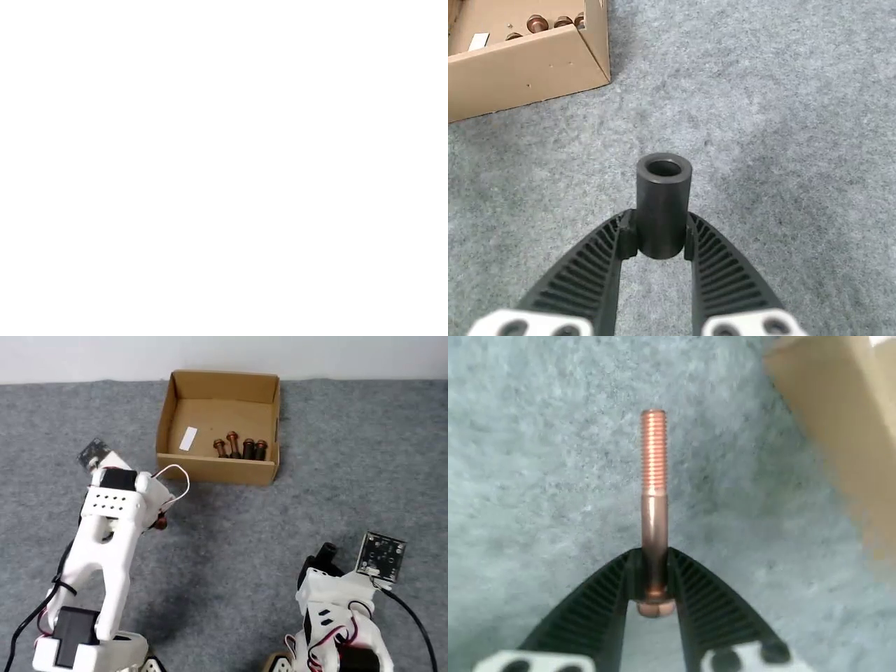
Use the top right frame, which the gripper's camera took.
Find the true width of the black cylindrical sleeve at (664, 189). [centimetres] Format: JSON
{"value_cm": 1.9}
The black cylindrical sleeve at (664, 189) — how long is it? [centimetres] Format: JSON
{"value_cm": 4.3}
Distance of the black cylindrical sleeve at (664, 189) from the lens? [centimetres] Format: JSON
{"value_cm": 10.8}
